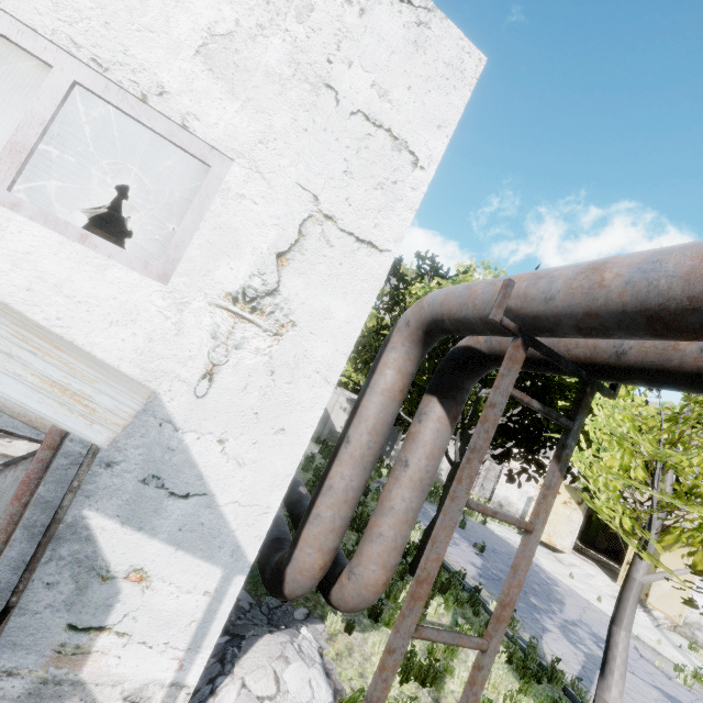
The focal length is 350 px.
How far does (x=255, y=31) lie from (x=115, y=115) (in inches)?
255

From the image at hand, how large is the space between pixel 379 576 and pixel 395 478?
124cm

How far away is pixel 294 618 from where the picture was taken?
5703mm

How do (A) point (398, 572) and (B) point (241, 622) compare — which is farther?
(A) point (398, 572)

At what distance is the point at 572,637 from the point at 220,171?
47.2ft

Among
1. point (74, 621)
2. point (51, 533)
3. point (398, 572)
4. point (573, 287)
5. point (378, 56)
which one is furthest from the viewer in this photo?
point (398, 572)

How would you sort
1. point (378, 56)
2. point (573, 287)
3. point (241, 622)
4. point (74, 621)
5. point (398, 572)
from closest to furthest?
point (573, 287)
point (74, 621)
point (378, 56)
point (241, 622)
point (398, 572)

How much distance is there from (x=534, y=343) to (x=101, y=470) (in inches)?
154

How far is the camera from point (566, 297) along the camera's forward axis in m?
2.53

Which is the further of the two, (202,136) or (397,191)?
(397,191)

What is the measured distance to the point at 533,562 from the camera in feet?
55.8

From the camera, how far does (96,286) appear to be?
2936 mm

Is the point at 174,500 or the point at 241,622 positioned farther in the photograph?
the point at 241,622

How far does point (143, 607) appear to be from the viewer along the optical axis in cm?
321

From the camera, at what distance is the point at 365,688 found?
5016mm

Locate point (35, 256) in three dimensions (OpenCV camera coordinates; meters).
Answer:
(-2.50, -0.75, 2.78)

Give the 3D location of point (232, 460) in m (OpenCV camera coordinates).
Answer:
(-1.16, 1.06, 3.42)

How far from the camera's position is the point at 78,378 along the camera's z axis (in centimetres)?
224

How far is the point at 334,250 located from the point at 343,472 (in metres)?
2.65

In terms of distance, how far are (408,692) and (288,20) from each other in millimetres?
8661

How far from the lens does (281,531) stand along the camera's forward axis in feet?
18.2

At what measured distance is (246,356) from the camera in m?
3.41

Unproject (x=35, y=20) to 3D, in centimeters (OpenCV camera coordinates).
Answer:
(-242, -254, 270)
